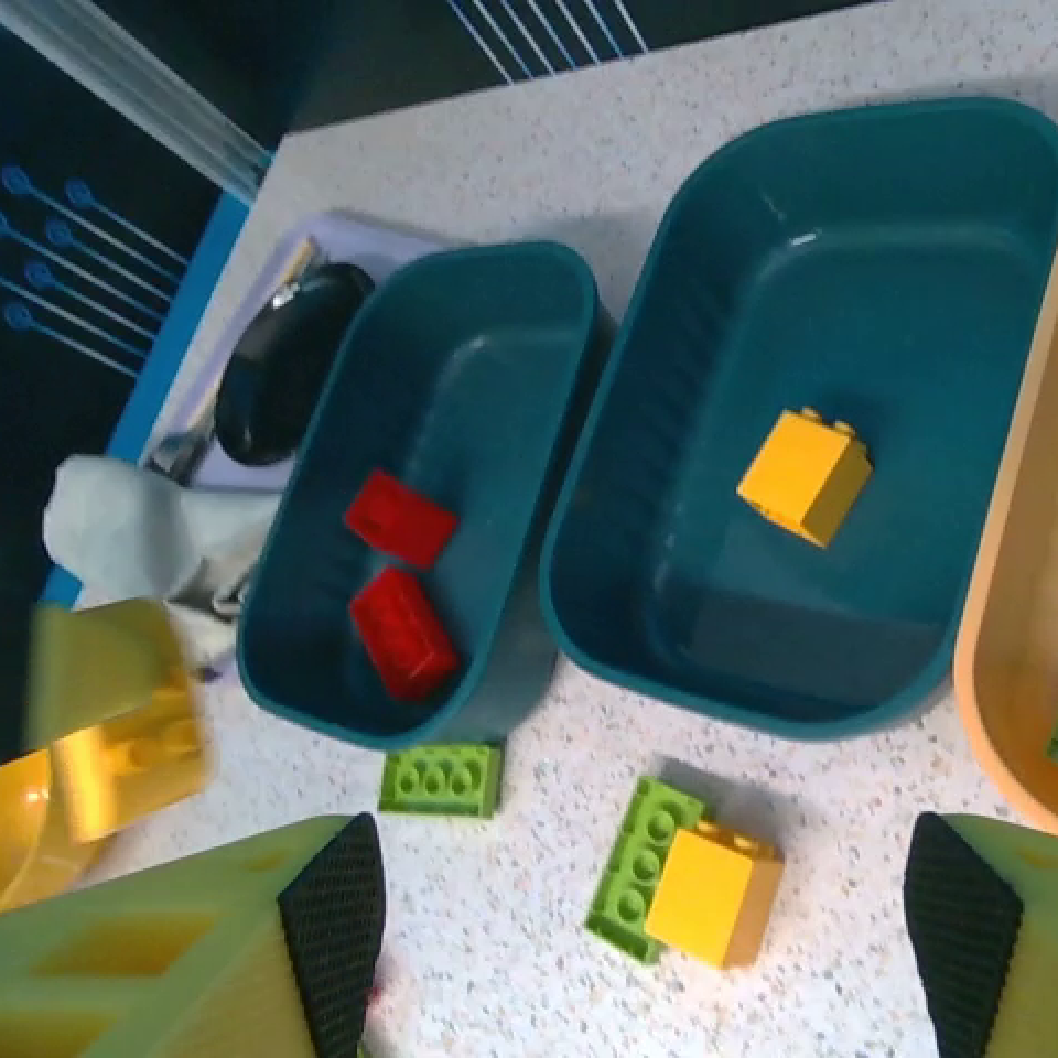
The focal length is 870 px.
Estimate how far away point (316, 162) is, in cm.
68.5
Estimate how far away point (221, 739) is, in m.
0.502
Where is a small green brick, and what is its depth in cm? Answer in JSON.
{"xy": [430, 781], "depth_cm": 40.4}
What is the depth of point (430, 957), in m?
0.381
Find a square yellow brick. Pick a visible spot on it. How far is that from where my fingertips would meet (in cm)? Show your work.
Where the fingertips would meet: pixel (644, 858), depth ≈ 9.3 cm
Square yellow brick: pixel (708, 913), depth ≈ 29.6 cm
Forward = object depth - fingertip depth = 29.6 - 9.3 = 20.3 cm
Right of the fingertips ≈ 2.5 cm
Down from the fingertips ≈ 9.5 cm
Distance = √(forward² + right² + down²) = √(20.3² + 2.5² + 9.5²) = 22.6 cm
